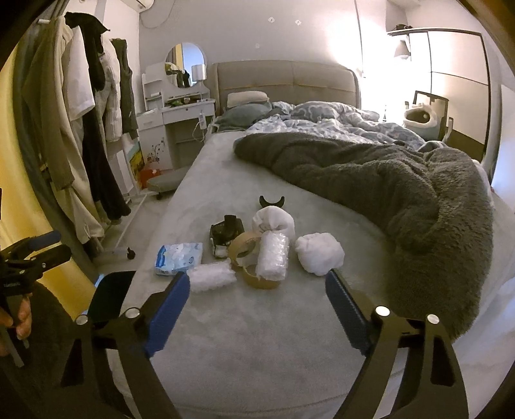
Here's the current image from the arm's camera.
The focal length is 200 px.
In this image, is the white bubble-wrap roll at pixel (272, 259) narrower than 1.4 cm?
No
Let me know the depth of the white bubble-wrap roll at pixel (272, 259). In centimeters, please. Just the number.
22.4
